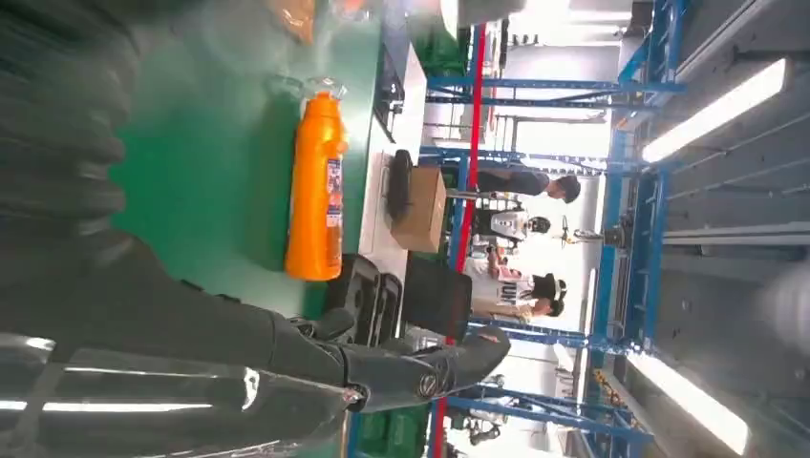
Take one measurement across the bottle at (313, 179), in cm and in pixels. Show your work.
True span ~ 7.0 cm
Edge pixels: (293, 178), (342, 182)
Apparent span = sqrt((342 - 293)**2 + (182 - 178)**2) = 49 px
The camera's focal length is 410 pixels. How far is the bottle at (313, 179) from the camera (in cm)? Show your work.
Distance = focal length * true span / apparent span = 410 * 7.0 / 49 = 58.6 cm
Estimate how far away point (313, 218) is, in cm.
57.2
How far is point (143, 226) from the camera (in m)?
0.357
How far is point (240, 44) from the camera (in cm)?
46.1
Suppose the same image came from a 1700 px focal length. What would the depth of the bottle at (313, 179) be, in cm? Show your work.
Distance = focal length * true span / apparent span = 1700 * 7.0 / 49 = 242.9 cm
